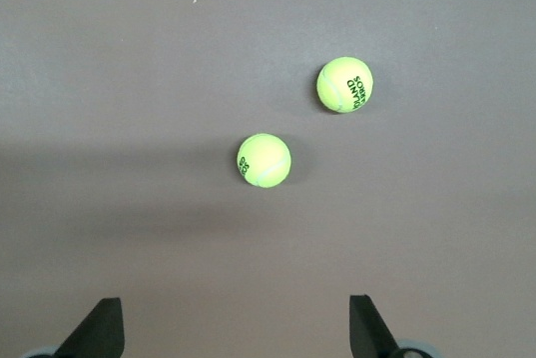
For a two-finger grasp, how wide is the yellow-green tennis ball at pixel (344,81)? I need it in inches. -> roughly 2.6 inches
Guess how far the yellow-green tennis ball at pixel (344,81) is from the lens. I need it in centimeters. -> roughly 45.1 centimeters
